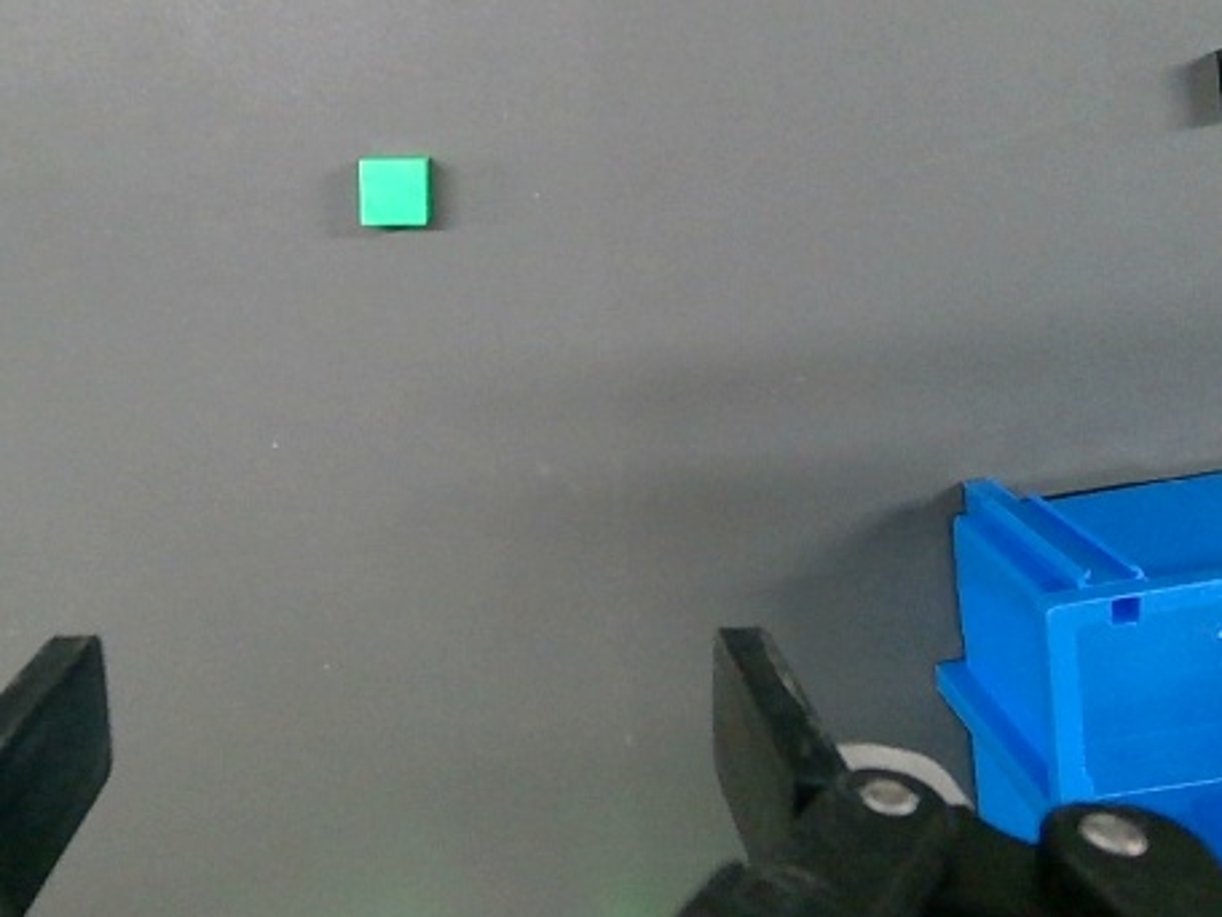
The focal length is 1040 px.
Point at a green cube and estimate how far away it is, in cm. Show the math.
Location: (392, 178)
Edge pixels: (360, 191), (430, 191)
Size in pixels = 430 - 360 = 70 px
Physical size ~ 3.7 cm
Depth = focal length * physical size / size in pixels = 1040 * 3.7 / 70 = 55.0 cm
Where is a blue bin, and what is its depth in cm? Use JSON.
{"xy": [1177, 671], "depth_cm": 62.5}
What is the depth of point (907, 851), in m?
0.097
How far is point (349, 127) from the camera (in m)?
0.579
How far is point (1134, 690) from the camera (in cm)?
62.7
